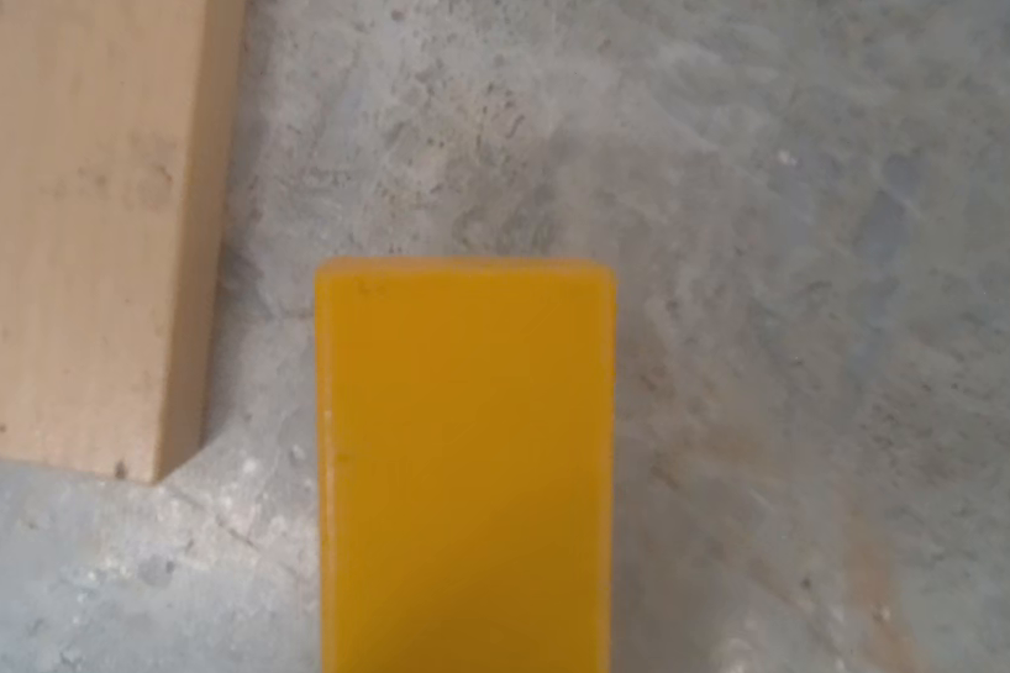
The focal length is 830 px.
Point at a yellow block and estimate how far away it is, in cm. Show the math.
Location: (461, 351)
Opposite edges: (321, 608), (609, 608)
Size in pixels = 609 - 321 = 288 px
Real size ~ 2.8 cm
Distance = focal length * real size / size in pixels = 830 * 2.8 / 288 = 8.1 cm
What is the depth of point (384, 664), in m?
0.081
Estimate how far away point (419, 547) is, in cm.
8.0
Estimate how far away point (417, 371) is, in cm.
7.9
